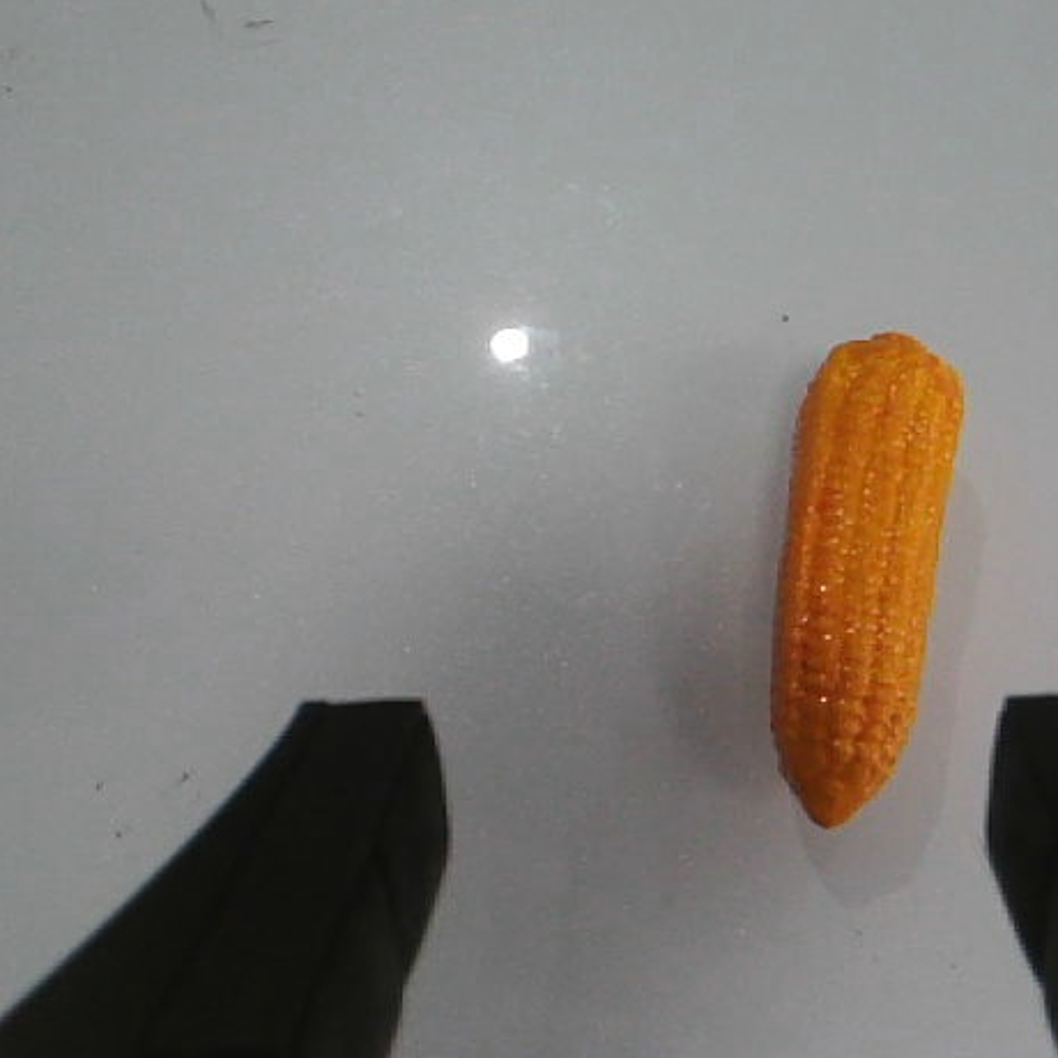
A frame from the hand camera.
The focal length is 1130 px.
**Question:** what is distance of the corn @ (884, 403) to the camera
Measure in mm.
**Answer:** 311 mm.

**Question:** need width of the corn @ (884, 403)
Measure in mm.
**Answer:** 40 mm.

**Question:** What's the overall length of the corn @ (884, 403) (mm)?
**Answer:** 135 mm.

